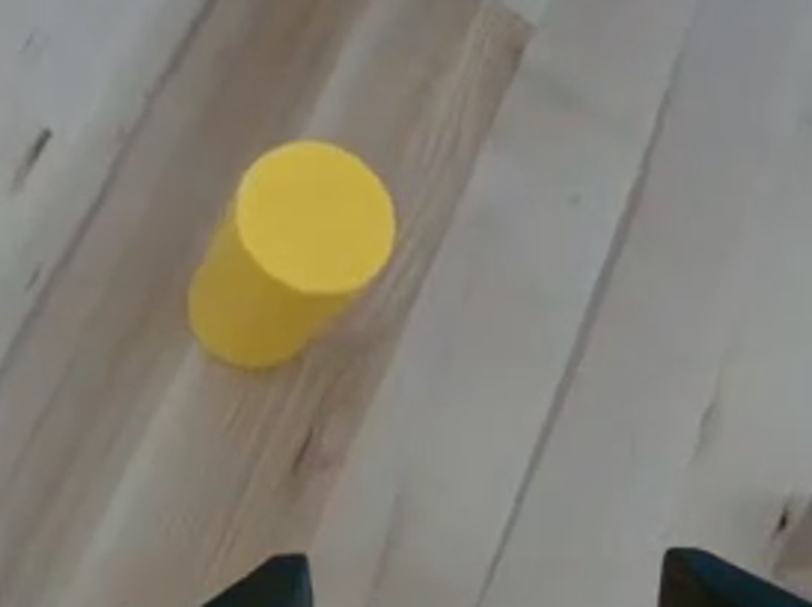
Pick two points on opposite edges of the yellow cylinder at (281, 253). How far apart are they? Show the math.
Physical span ≈ 2.7 cm
Edges: (232, 204), (339, 311)
Span in pixels = √((339 − 232)² + (311 − 204)²) = 151 px
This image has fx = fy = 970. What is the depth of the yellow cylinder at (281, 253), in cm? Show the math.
Depth = focal length × physical span / span in pixels = 970 × 2.7 / 151 = 17.3 cm
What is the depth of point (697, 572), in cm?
9.8
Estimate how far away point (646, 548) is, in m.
0.252
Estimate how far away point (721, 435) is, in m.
0.267
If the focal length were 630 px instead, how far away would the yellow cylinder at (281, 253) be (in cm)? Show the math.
Depth = focal length × physical span / span in pixels = 630 × 2.7 / 151 = 11.3 cm
